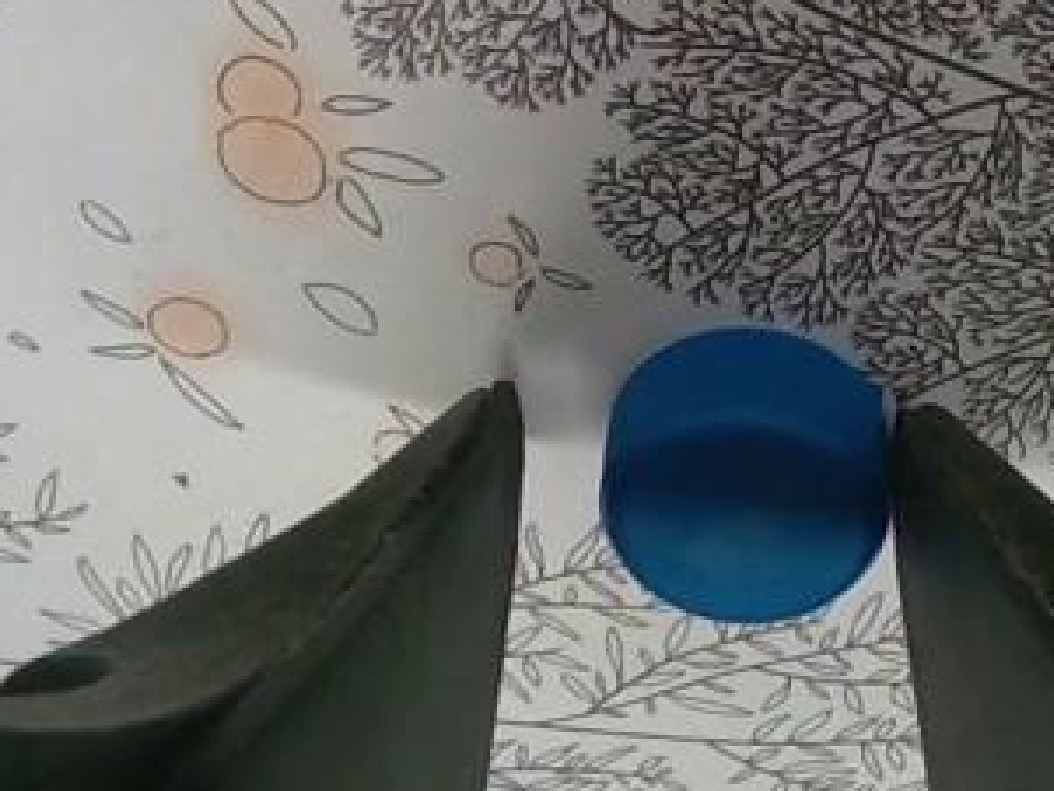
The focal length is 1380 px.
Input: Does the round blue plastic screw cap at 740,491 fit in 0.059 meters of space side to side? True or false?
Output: true
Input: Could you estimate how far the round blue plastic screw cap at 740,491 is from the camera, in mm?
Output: Close to 140 millimeters.
